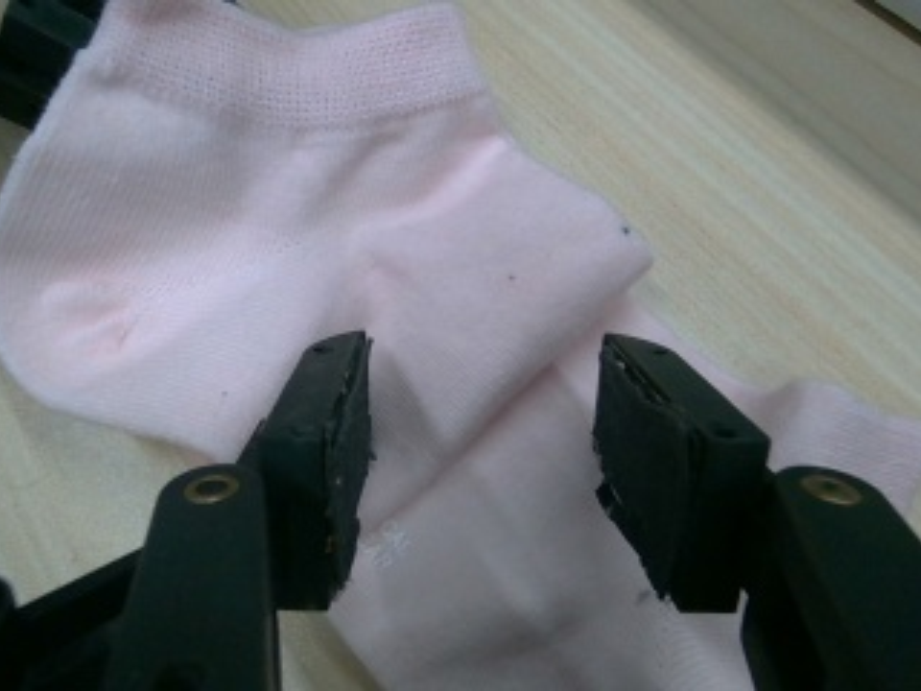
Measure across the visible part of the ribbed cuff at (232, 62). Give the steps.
True span ≈ 5.7 cm
Edges: (96, 61), (476, 66)
Span in the image = √((476 - 96)² + (66 - 61)²) = 380 px
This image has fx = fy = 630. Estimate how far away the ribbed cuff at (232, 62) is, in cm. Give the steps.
Depth = focal length · true span / span in the image = 630 · 5.7 / 380 = 9.4 cm
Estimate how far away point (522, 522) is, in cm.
10.7
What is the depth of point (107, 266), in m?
0.093
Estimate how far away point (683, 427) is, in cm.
6.9
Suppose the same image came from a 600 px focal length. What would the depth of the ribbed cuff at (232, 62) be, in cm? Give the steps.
Depth = focal length · true span / span in the image = 600 · 5.7 / 380 = 9.0 cm
